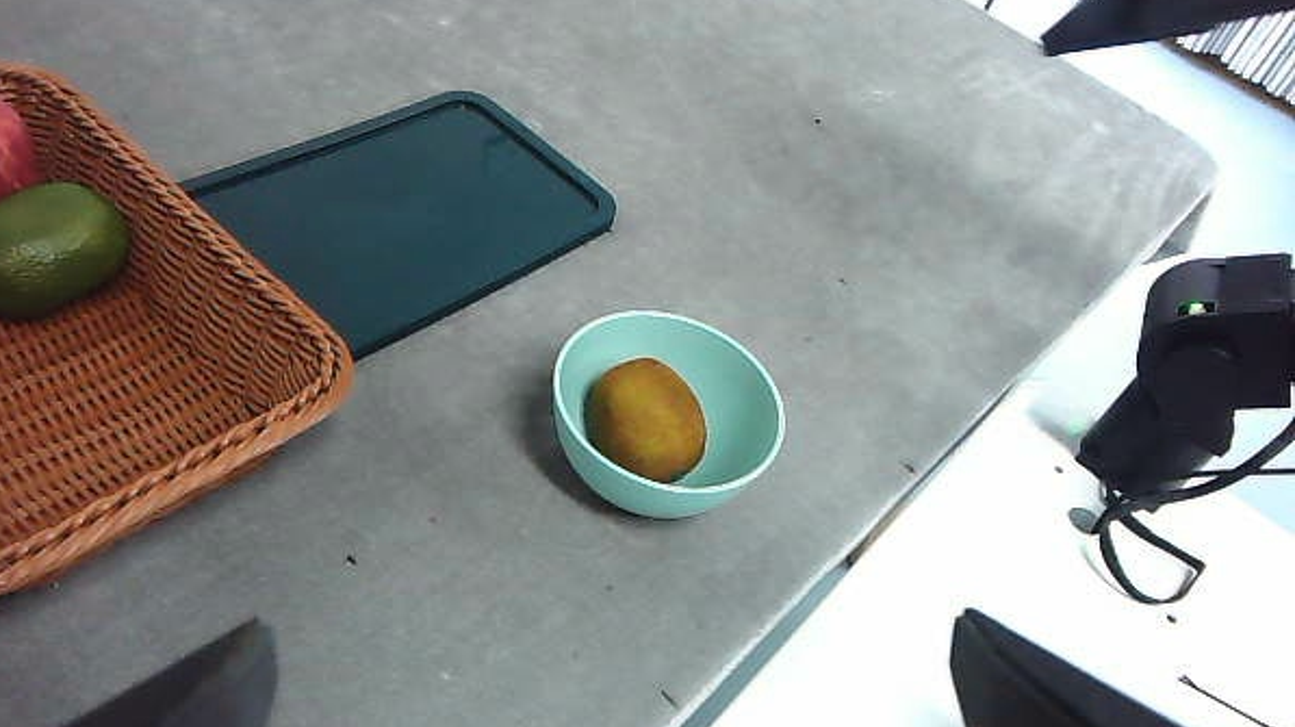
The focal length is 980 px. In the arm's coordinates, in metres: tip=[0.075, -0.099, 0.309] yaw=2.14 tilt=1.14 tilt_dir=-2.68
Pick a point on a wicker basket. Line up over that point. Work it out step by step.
Wicker basket: pixel (105, 402)
Spot straight below the gripper: below the image
Gap right in the image ≈ -0.191 m
Gap up in the image ≈ 0.262 m
Image right, in the arm's axes = (cos(yaw), sin(yaw)) = (cos(2.14), sin(2.14)) = (-0.539, 0.842)
Image up, in the arm's axes = (-sin(yaw), cos(yaw)) = (-0.842, -0.539)
Move = gap right × image right + gap up × image up = -0.191 × (-0.539, 0.842) + 0.262 × (-0.842, -0.539) = (-0.118, -0.302) m
Goal = tip + move = (0.075, -0.099) + (-0.118, -0.302) = (-0.043, -0.401) m
Distance to move = √((-0.118)² + (-0.302)²) = 0.324 m
Lined up already (within 0.02 m)? 0.324 ≥ 0.02, so no
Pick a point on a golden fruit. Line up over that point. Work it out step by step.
Golden fruit: pixel (645, 419)
Spot straight below the gripper: below the image
Gap right in the image ≈ 0.065 m
Gap up in the image ≈ 0.274 m
Image right, in the arm's axes = (cos(yaw), sin(yaw)) = (cos(2.14), sin(2.14)) = (-0.539, 0.842)
Image up, in the arm's axes = (-sin(yaw), cos(yaw)) = (-0.842, -0.539)
Move = gap right × image right + gap up × image up = 0.065 × (-0.539, 0.842) + 0.274 × (-0.842, -0.539) = (-0.266, -0.093) m
Goal = tip + move = (0.075, -0.099) + (-0.266, -0.093) = (-0.191, -0.192) m
Distance to move = √((-0.266)² + (-0.093)²) = 0.282 m
Lined up already (within 0.02 m)? 0.282 ≥ 0.02, so no
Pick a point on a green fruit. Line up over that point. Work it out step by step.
Green fruit: pixel (40, 246)
Spot straight below the gripper: below the image
Gap right in the image ≈ -0.227 m
Gap up in the image ≈ 0.309 m
Image right, in the arm's axes = (cos(yaw), sin(yaw)) = (cos(2.14), sin(2.14)) = (-0.539, 0.842)
Image up, in the arm's axes = (-sin(yaw), cos(yaw)) = (-0.842, -0.539)
Move = gap right × image right + gap up × image up = -0.227 × (-0.539, 0.842) + 0.309 × (-0.842, -0.539) = (-0.138, -0.358) m
Goal = tip + move = (0.075, -0.099) + (-0.138, -0.358) = (-0.063, -0.457) m
Distance to move = √((-0.138)² + (-0.358)²) = 0.384 m
Lined up already (within 0.02 m)? 0.384 ≥ 0.02, so no
